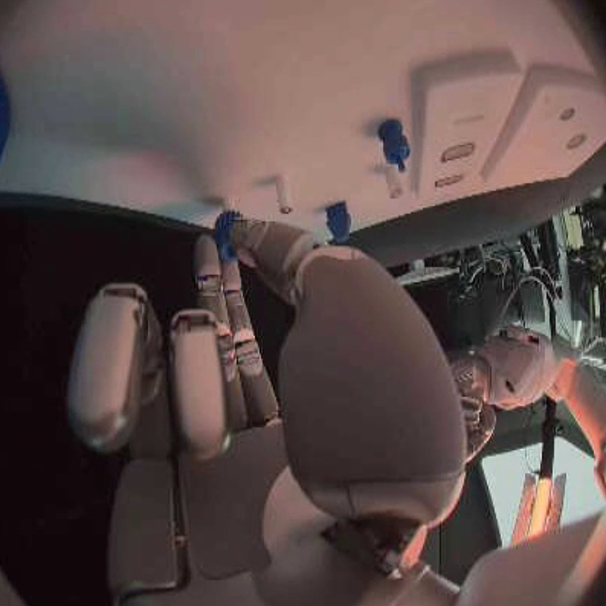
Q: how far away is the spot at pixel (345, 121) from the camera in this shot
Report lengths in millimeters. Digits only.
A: 86
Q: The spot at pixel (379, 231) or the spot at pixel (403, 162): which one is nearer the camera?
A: spot at pixel (403, 162)
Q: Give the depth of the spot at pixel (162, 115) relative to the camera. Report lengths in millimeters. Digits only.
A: 56
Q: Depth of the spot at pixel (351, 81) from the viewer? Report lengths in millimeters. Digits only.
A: 65
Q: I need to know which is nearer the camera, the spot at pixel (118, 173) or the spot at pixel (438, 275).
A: spot at pixel (118, 173)
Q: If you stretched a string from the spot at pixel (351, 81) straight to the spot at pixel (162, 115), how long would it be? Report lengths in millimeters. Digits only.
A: 77
